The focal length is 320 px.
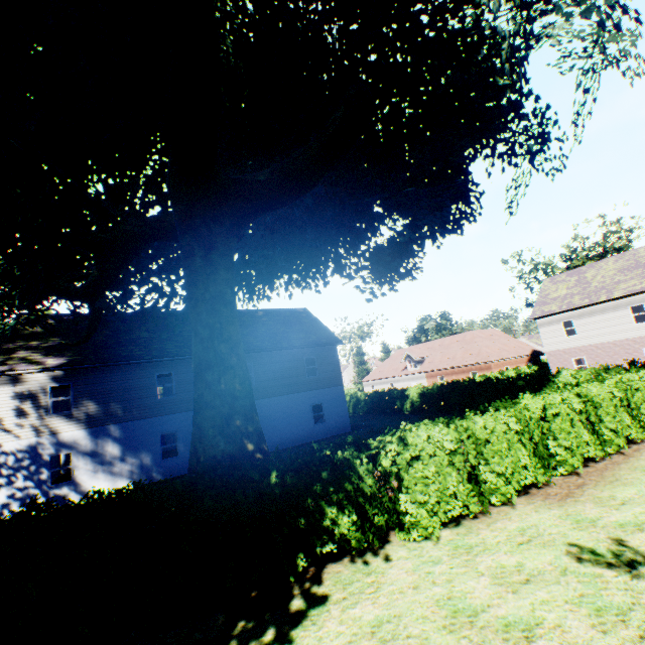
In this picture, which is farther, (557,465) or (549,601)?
(557,465)

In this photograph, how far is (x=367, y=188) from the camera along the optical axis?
37.1 feet

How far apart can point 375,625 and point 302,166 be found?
10136mm

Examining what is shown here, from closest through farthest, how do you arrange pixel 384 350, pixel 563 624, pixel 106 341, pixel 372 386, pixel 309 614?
pixel 563 624 < pixel 309 614 < pixel 106 341 < pixel 372 386 < pixel 384 350

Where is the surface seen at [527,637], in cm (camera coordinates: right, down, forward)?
(275, 423, 433)

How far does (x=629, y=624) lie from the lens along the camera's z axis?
14.0 feet

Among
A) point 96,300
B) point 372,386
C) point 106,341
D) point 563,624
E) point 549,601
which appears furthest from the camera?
point 372,386

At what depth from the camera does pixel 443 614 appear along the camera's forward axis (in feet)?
16.3

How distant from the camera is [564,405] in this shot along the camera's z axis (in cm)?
1009

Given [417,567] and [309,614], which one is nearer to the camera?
[309,614]

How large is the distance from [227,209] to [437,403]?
24662 millimetres

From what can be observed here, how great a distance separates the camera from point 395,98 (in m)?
12.2

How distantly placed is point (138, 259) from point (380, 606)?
13.8 m

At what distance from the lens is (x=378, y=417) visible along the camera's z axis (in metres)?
30.3

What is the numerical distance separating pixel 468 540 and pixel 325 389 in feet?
59.1

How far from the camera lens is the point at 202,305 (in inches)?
396

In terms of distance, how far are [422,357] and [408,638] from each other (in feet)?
146

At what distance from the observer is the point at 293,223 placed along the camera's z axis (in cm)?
1474

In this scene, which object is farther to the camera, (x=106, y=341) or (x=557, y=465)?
(x=106, y=341)

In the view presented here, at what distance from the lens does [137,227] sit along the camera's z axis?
11586 millimetres

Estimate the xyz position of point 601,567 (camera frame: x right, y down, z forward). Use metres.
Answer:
(4.68, 4.13, 5.42)

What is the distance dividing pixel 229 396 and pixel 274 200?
6.10 metres

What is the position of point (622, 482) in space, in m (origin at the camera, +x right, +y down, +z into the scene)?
(7.89, 4.20, 8.48)
